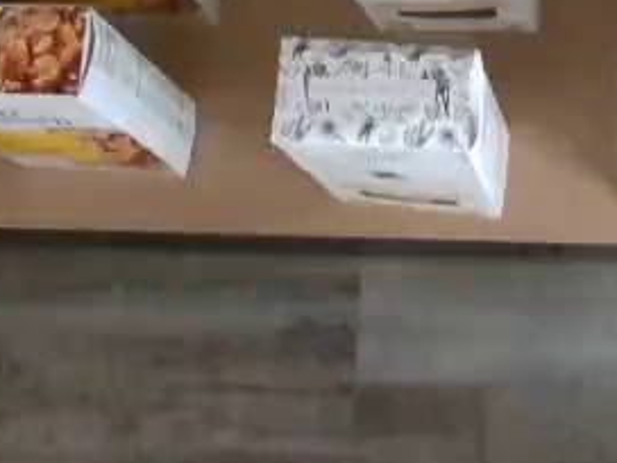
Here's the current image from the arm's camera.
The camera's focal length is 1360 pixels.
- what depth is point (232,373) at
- 1.082 meters
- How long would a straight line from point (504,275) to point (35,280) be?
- 0.389 meters
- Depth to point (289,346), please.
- 1.074 meters
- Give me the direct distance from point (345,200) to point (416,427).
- 0.183 meters
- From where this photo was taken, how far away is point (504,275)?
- 1.039 meters
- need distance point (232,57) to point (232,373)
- 0.247 meters
